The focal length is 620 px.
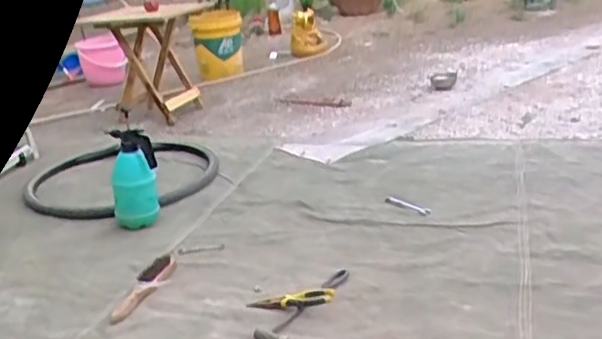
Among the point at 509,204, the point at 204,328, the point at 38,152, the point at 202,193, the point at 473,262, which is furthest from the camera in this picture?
the point at 38,152

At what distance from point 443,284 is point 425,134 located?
113.9 cm

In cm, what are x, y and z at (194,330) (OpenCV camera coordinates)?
(-22.1, 33.5, 128.7)

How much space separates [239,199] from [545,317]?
0.989 metres

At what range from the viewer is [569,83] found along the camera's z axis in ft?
7.527

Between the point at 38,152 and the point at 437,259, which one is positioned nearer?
the point at 437,259

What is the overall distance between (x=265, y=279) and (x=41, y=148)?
1358 mm

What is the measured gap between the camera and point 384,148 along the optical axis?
2319 millimetres

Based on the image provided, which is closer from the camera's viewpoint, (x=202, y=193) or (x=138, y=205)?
(x=138, y=205)

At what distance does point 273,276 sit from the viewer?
4.896ft

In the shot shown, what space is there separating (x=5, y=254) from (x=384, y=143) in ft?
4.451

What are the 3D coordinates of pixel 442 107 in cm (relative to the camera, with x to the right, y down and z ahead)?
(60.5, -26.7, 265.8)

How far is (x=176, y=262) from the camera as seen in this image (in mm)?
1554

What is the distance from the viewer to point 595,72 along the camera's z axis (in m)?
2.209

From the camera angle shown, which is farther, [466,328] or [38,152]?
[38,152]

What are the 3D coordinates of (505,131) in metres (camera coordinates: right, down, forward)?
(0.723, -0.133, 2.191)

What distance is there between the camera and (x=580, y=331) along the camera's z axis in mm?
1147

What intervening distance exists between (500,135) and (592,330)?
3.704 ft

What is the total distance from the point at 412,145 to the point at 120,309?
4.335ft

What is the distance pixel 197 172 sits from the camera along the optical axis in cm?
213.6

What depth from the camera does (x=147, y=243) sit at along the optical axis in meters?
1.696

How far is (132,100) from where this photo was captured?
9.063ft

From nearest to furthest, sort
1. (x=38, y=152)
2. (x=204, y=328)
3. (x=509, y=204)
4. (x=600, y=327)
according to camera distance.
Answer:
(x=600, y=327) → (x=204, y=328) → (x=509, y=204) → (x=38, y=152)
